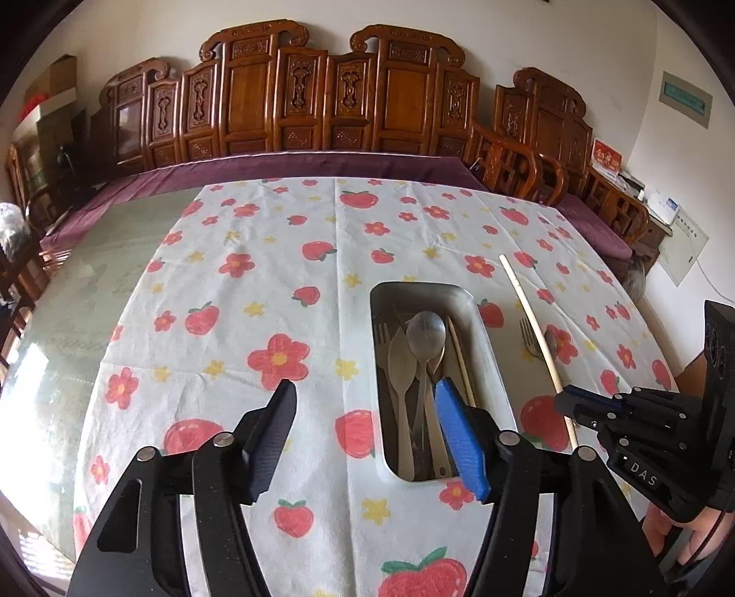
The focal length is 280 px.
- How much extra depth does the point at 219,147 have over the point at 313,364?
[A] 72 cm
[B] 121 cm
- [A] 72 cm
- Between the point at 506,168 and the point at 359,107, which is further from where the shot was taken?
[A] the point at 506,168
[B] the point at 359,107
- [B] the point at 359,107
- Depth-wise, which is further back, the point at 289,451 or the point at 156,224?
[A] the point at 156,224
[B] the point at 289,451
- [A] the point at 156,224
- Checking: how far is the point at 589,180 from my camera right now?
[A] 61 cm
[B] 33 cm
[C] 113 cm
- [C] 113 cm
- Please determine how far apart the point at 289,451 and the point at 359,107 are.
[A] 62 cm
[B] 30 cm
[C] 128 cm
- [C] 128 cm
